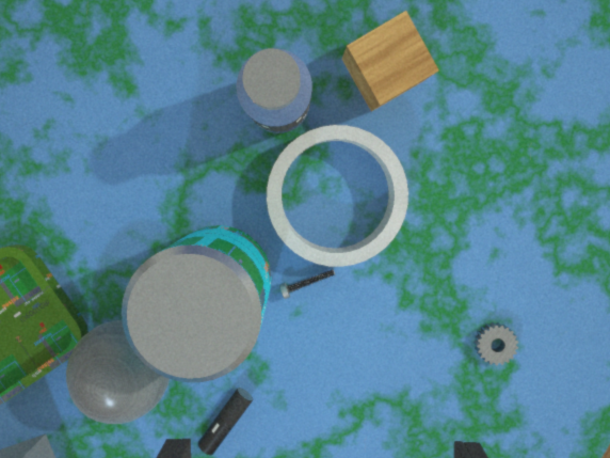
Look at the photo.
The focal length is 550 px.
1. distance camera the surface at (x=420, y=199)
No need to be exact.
The camera is separated from the surface at (x=420, y=199) by 0.39 m.
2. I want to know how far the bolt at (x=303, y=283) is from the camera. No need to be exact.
The bolt at (x=303, y=283) has a depth from the camera of 0.39 m.
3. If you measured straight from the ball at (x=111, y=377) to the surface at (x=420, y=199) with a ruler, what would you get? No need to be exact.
Between the ball at (x=111, y=377) and the surface at (x=420, y=199), the distance is 0.24 m.
